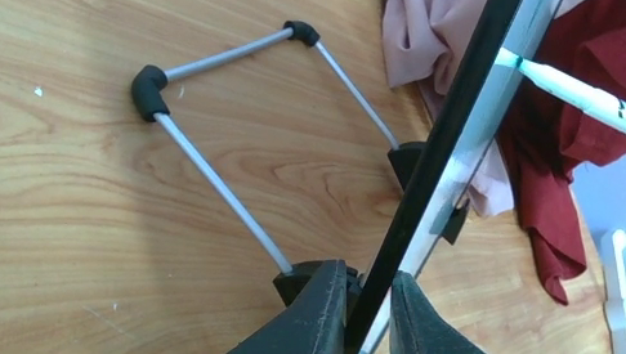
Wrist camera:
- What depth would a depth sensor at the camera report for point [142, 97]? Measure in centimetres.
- 23.1 cm
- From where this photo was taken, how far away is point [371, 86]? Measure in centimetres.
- 40.1 cm
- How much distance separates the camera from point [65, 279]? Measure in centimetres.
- 18.0 cm
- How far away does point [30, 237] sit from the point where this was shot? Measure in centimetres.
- 17.8 cm
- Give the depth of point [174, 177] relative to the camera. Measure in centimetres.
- 23.1 cm
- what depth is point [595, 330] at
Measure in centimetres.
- 59.0 cm
